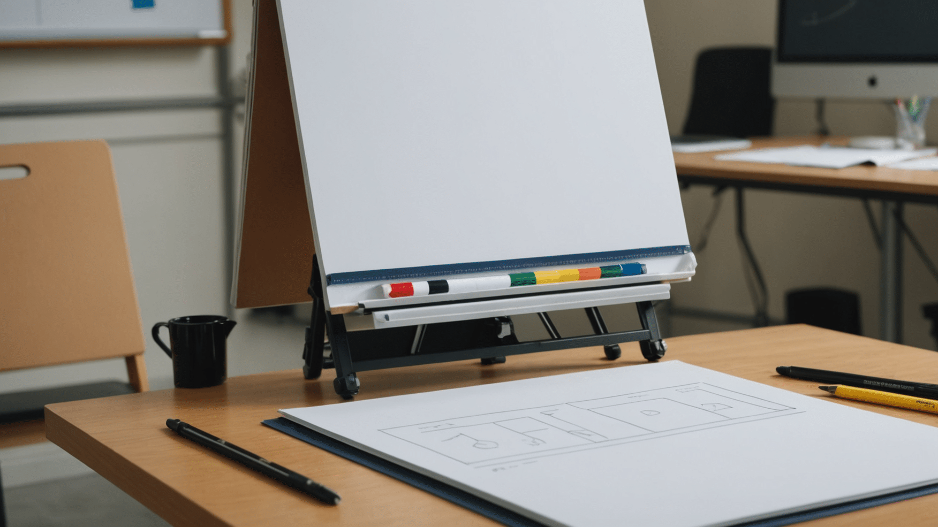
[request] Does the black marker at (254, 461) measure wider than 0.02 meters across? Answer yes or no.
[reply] no
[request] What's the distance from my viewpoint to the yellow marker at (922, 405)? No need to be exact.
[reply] ~1.3 meters
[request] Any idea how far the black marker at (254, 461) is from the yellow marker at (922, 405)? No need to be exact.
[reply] ~0.5 meters
